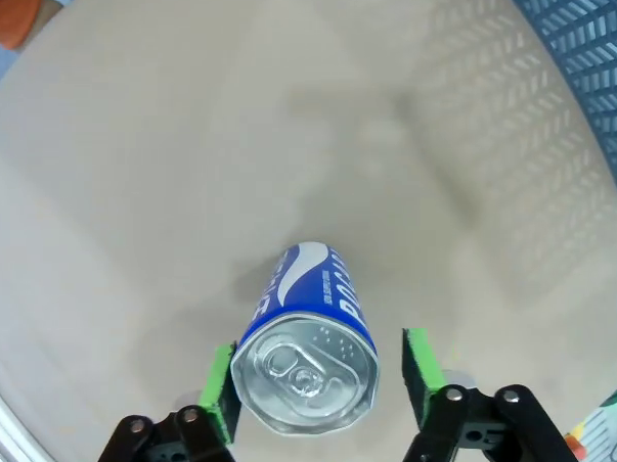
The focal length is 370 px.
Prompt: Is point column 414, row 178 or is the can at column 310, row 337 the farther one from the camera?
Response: point column 414, row 178

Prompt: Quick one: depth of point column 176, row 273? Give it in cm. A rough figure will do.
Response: 25 cm

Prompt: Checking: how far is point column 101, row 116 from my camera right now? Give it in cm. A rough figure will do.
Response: 24 cm

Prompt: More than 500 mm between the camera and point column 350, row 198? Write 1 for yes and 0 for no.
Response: 0

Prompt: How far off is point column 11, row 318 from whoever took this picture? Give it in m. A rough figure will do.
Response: 0.26 m

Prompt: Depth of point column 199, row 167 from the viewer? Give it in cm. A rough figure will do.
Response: 24 cm

